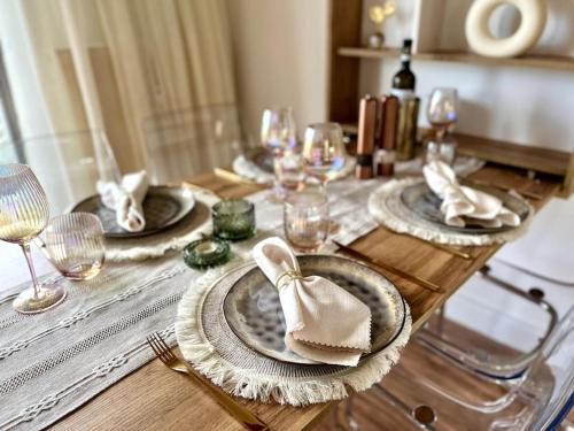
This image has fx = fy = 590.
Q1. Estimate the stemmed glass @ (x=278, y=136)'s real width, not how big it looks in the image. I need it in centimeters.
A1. Somewhere near 8.0cm.

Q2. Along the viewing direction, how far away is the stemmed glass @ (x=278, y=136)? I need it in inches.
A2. Maybe 52.3in.

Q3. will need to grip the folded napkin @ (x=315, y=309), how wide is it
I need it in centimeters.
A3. Somewhere near 9.8cm.

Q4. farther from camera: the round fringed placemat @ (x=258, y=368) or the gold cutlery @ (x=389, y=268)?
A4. The gold cutlery lies farther out.

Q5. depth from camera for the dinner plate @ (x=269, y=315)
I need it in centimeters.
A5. 82.3cm, roughly.

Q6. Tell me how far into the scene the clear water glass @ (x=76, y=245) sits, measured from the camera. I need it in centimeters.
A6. Its depth is about 94.4cm.

